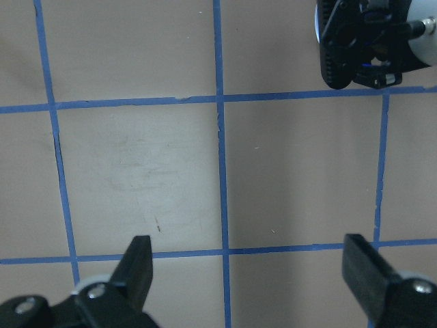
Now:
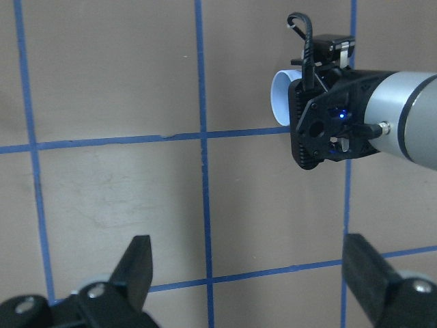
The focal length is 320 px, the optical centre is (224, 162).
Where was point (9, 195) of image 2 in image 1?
[32, 154]
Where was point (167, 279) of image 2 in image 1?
[183, 247]
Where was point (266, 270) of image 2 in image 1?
[286, 246]
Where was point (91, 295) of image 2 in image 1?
on the gripper
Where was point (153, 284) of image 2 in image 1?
[168, 250]
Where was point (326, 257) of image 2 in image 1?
hidden
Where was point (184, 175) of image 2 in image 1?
[200, 140]
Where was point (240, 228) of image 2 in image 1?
[258, 199]
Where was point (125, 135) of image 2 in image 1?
[140, 97]
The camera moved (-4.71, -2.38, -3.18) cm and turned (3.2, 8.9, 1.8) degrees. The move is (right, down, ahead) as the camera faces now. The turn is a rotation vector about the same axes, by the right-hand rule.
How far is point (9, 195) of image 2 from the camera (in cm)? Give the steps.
Match in image 1: (32, 154)
Lens distortion: small
With the camera's turn undone = (32, 154) rotated by (-3.2, -8.9, -1.8) degrees = (-43, 180)
Parallax in x = -43 - 9 = -52 px
Pixels from centre = -43 - 224 = -267 px
Depth = (focal length * move right - pixels from centre * move ahead) / parallax = (320 * (-4.71) - (-267) * (-3.18)) / (-52) = (-1507.2 - 849.06) / (-52) = -2356.26 / (-52) = 45.3 cm
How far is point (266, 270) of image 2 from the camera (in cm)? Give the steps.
Match in image 1: (286, 246)
Lens distortion: small
With the camera's turn undone = (286, 246) rotated by (-3.2, -8.9, -1.8) degrees = (239, 262)
Parallax in x = 239 - 266 = -27 px
Pixels from centre = 239 - 224 = 15 px
Depth = (focal length * move right - pixels from centre * move ahead) / parallax = (320 * (-4.71) - 15 * (-3.18)) / (-27) = (-1507.2 - (-47.7)) / (-27) = -1459.5 / (-27) = 54.1 cm
